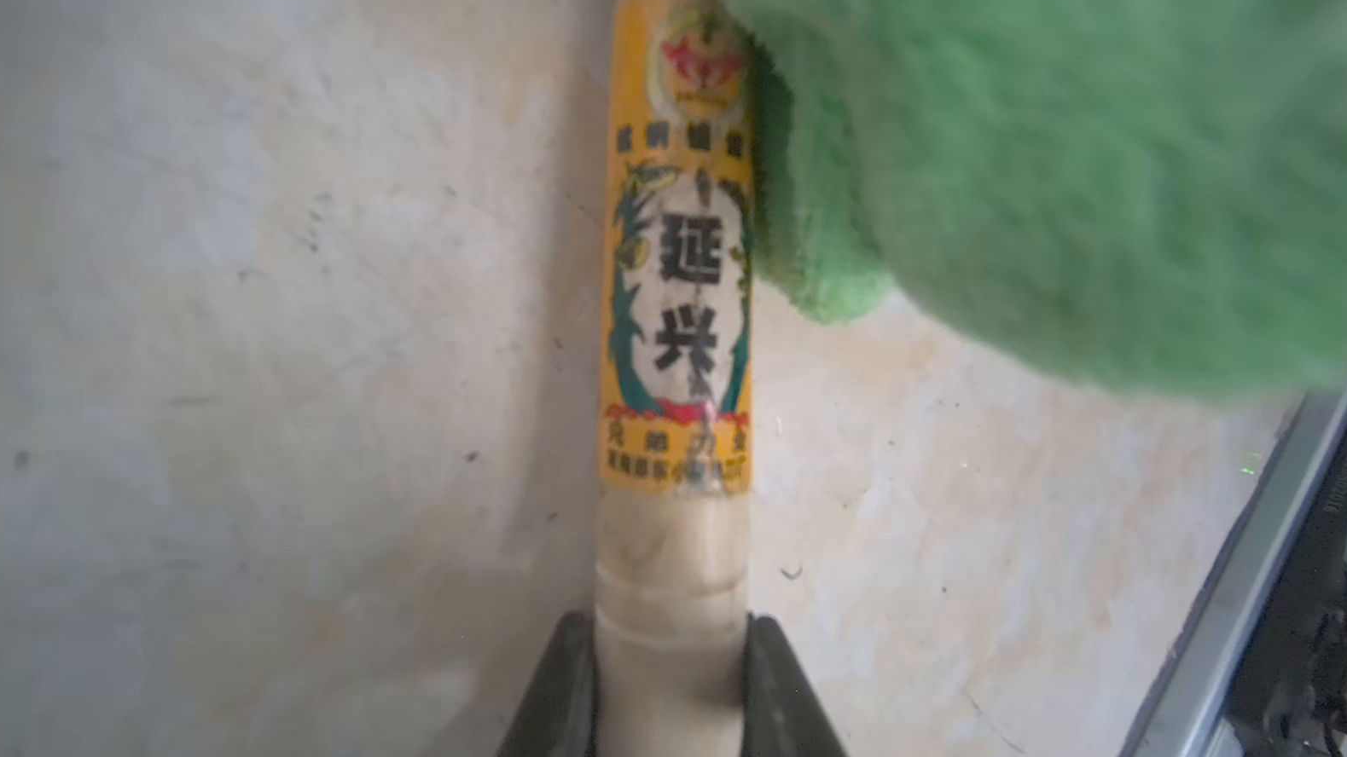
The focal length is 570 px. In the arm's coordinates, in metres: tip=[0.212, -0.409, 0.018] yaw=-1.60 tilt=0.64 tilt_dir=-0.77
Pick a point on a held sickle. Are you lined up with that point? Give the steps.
Held sickle: pixel (671, 301)
Going straight down, the gripper lands at: (653, 634)
Gap right in the image ≈ -0.007 m (measured parallel to the ground, though from here the point appears right of the landing spot)
Gap up in the image ≈ 0.052 m
Image right, in the arm's axes = (cos(yaw), sin(yaw)) = (cos(-1.60), sin(-1.60)) = (-0.029, -1.000)
Image up, in the arm's axes = (-sin(yaw), cos(yaw)) = (1.000, -0.029)
Move = gap right × image right + gap up × image up = -0.007 × (-0.029, -1.000) + 0.052 × (1.000, -0.029) = (0.052, 0.005) m
Target = tip + move = (0.212, -0.409) + (0.052, 0.005) = (0.264, -0.404) m
Distance to move = √(0.052² + 0.005²) = 0.052 m
Lined up (within 0.02 m)? 0.052 ≥ 0.02, so no
